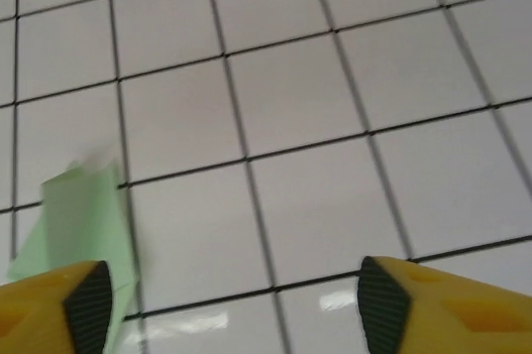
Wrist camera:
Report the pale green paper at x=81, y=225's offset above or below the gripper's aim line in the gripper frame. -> 13.7 cm down.
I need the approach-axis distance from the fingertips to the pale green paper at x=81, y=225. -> 18.5 cm forward.
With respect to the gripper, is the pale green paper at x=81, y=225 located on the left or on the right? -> left
